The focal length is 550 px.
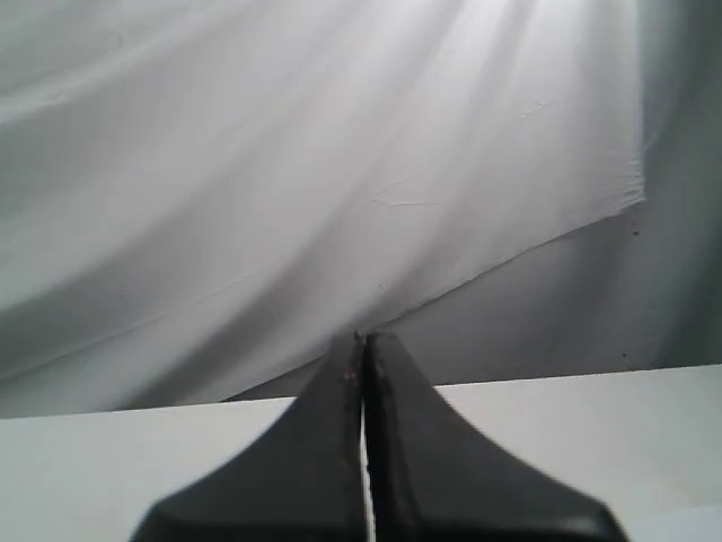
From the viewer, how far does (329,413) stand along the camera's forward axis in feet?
0.269

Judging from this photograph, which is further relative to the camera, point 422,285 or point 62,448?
point 422,285

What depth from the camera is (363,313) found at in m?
1.013

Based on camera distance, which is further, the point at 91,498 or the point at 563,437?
the point at 563,437

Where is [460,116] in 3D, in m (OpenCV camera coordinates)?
(0.176, -0.222, 0.962)

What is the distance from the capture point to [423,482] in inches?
2.44

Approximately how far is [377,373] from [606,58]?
107.0cm

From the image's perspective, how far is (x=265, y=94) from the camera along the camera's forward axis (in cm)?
87.7

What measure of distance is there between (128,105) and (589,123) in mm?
792

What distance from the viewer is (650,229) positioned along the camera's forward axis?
113.9 centimetres

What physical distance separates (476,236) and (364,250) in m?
0.216

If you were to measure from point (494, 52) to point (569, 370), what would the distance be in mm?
674

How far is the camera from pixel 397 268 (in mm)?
1007

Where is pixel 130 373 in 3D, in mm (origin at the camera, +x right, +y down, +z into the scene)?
(-381, 213, 934)

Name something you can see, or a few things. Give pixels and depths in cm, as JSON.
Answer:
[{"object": "grey cloth", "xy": [340, 171], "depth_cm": 93.3}]

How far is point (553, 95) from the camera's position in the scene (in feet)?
3.266

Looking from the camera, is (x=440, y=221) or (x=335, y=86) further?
(x=440, y=221)

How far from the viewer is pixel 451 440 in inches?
2.92
